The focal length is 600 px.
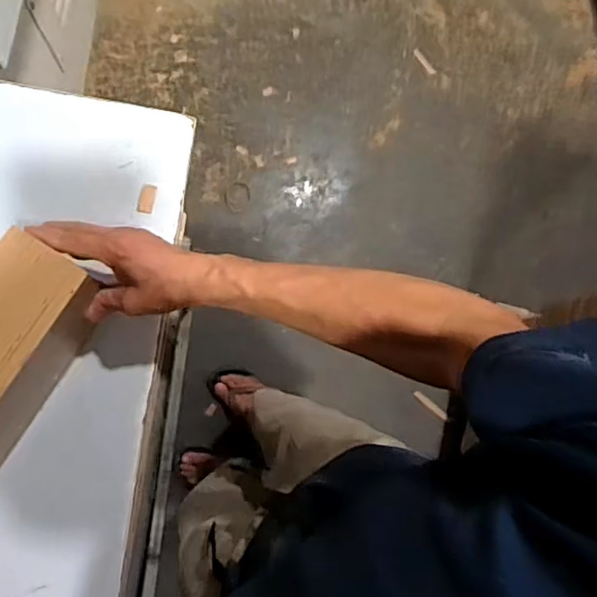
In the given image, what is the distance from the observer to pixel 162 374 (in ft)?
2.124

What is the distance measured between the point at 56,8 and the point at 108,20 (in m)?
0.515

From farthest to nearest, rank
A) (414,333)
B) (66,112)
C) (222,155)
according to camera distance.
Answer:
(222,155) → (66,112) → (414,333)

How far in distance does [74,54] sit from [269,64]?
1.852 feet

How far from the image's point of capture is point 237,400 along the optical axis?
4.960 ft

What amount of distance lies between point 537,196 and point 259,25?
3.034ft

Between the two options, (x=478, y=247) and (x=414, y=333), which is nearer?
(x=414, y=333)

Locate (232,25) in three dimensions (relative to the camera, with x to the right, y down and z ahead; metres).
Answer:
(-0.180, -0.745, 1.642)

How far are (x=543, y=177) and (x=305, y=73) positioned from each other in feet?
2.448

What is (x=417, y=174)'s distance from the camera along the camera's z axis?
1.648m

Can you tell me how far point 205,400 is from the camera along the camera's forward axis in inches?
58.84

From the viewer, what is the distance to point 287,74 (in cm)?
164.0

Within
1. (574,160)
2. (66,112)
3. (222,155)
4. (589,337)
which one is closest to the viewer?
(589,337)

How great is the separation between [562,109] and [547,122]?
63 millimetres

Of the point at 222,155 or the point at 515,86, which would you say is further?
the point at 515,86

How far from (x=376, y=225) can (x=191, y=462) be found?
2.542ft

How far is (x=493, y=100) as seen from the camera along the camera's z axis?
1.697 metres

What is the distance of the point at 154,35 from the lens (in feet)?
5.249

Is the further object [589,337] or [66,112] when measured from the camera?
[66,112]

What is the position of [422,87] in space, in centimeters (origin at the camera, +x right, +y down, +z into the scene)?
(34.8, -59.2, 169.1)

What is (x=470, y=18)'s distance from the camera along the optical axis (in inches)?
68.84

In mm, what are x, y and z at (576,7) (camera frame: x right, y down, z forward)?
(852, -891, 1842)

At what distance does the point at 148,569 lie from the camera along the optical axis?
4.410ft
